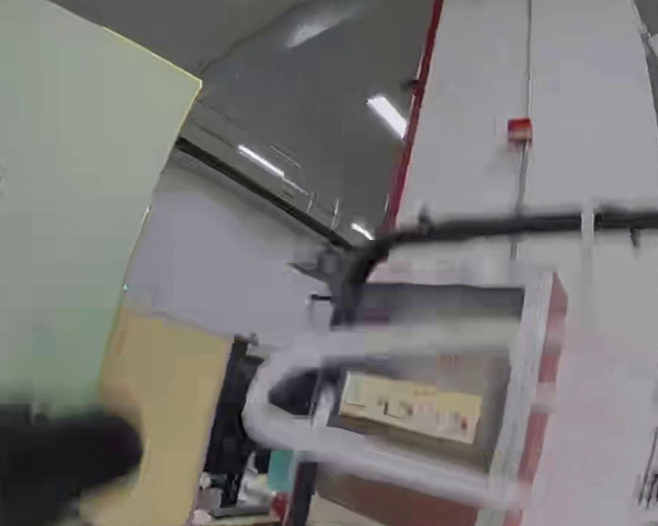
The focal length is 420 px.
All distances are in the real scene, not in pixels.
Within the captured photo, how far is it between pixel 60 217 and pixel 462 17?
2364 millimetres

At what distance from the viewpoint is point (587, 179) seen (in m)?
1.288

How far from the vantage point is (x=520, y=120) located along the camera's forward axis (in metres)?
1.589

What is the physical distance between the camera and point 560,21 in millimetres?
1738

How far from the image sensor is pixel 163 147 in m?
1.147

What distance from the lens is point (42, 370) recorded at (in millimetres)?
856

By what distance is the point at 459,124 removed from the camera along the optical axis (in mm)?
1824

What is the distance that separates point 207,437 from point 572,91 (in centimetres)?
192.7

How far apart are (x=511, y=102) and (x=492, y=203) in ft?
1.821

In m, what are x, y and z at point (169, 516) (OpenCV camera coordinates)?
(-0.517, 0.769, 1.092)

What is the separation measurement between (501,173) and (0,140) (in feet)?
5.314

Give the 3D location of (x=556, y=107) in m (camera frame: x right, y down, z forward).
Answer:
(0.906, -0.681, 1.523)

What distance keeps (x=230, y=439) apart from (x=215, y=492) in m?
0.220

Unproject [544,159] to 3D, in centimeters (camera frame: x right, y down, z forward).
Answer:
(79.4, -42.2, 144.6)

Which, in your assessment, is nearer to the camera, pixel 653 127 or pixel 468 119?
pixel 653 127

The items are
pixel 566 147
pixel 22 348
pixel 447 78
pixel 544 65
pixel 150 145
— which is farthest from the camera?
pixel 447 78

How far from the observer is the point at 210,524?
4.304ft

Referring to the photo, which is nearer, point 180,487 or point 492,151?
point 180,487

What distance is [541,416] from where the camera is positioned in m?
0.942

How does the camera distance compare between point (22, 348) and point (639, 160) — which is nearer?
point (22, 348)

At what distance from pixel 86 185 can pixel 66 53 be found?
39.6 centimetres

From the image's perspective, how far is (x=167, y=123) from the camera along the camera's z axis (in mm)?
1161

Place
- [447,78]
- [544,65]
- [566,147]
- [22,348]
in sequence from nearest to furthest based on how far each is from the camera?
1. [22,348]
2. [566,147]
3. [544,65]
4. [447,78]
